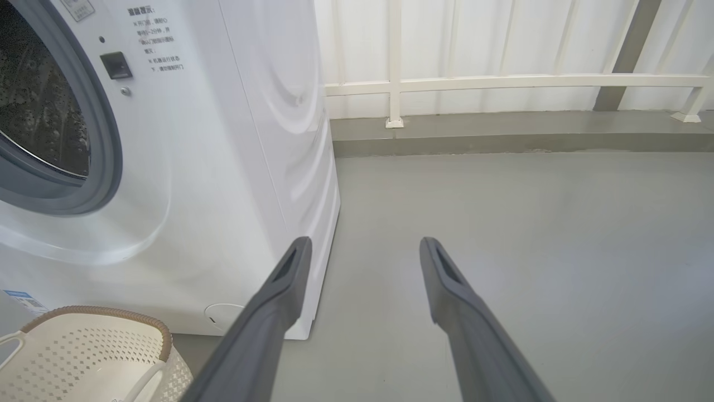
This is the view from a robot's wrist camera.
Where along the depth axis is the washer seen at [222, 167], counting from the camera, in cm? Roughly is fine. Spell it out. twenty-six centimetres
depth from camera for the white rail seen at [502, 83]
I need it in cm. Roughly is fine. Spell it out. eighty-nine centimetres
If I drew a straight line from pixel [148, 132] to the white rail seen at [502, 83], how long would it be, in cm? Roughly is fine. Spell it out. ninety-eight centimetres
Any idea how far the washer seen at [222, 167] is from pixel [480, 230], in cm? Roughly is fine. Spell it out. fifty-eight centimetres
Need depth of pixel [101, 92] from the camera. I need it in cm. Roughly is fine. Spell it out. twenty-four centimetres
From the camera's point of view, which is nearer: pixel [110, 180] or pixel [480, 230]? pixel [110, 180]
what depth is pixel [379, 200] at
I need it in cm. Roughly is fine. Spell it out. seventy-seven centimetres
How far from the camera would you say pixel [148, 132] is, in cm? Roughly is fine. Spell it out. twenty-six centimetres
